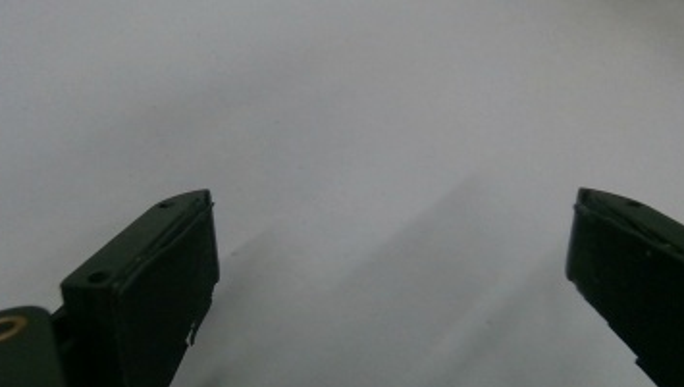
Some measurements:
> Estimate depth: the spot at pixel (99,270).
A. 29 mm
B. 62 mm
B
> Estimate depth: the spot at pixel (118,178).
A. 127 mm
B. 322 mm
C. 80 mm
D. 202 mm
A
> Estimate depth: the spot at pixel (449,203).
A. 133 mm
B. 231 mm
A
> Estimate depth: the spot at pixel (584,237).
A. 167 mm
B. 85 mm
B
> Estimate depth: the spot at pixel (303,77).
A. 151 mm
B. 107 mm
A
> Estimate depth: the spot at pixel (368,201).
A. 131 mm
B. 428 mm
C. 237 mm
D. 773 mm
A
